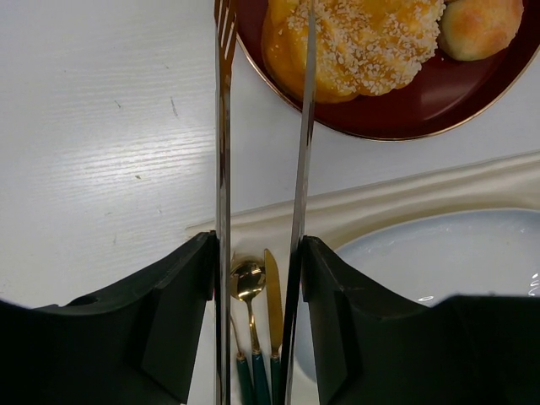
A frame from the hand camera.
**Question:** To reach the round dark-red plate @ (450, 92) from the image centre, should the gripper move towards or away from the image's left edge?
**Answer:** away from

**Question:** From the middle of the image, which direction, left or right, should a sideways sweep go so that it meets the bread @ (478, 29) on its way to the border?
**Answer:** right

**Question:** Suppose a sheet of paper hides the photo's right half. Would most of the bread @ (478, 29) be hidden?
**Answer:** yes

